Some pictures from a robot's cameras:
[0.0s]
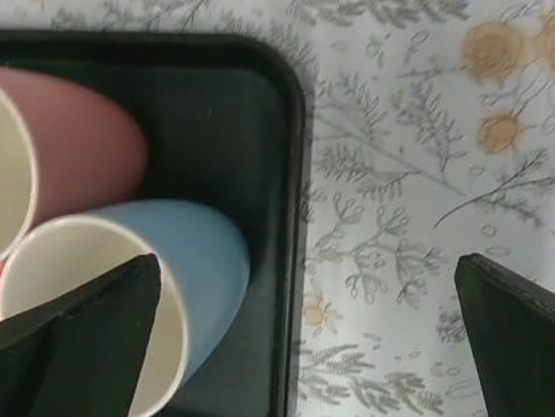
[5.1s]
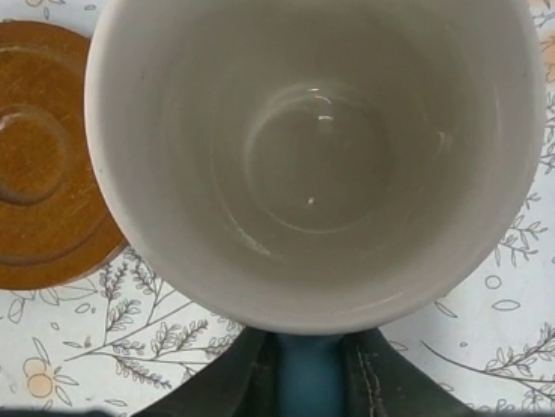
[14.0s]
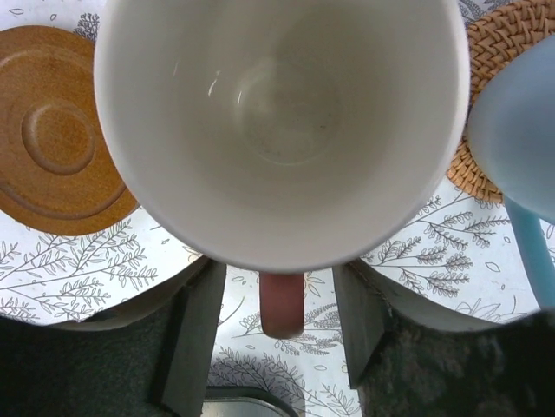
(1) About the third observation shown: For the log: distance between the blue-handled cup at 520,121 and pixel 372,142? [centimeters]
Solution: 5.5 centimeters
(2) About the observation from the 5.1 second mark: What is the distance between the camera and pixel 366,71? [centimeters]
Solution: 14.3 centimeters
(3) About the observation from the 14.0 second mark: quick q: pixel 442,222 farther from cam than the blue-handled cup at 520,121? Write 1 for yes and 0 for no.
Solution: 1
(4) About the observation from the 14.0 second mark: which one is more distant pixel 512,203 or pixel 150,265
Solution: pixel 150,265
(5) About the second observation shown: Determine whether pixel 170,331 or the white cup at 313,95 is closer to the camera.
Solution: the white cup at 313,95
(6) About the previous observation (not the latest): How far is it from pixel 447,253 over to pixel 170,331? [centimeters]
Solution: 17.0 centimeters
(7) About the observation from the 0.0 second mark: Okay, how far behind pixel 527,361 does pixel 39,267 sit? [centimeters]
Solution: 11.6 centimeters
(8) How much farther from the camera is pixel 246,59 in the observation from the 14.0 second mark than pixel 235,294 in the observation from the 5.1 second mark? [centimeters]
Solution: 3.8 centimeters
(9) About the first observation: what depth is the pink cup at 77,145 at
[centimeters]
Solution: 22.3 centimeters
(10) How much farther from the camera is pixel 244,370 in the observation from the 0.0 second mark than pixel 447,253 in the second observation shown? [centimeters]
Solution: 19.8 centimeters
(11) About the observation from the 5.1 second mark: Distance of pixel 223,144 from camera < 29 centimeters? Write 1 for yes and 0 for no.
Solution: 1
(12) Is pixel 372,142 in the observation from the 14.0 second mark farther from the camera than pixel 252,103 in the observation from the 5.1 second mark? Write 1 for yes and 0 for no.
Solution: 0
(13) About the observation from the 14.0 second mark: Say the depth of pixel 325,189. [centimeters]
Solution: 11.7 centimeters
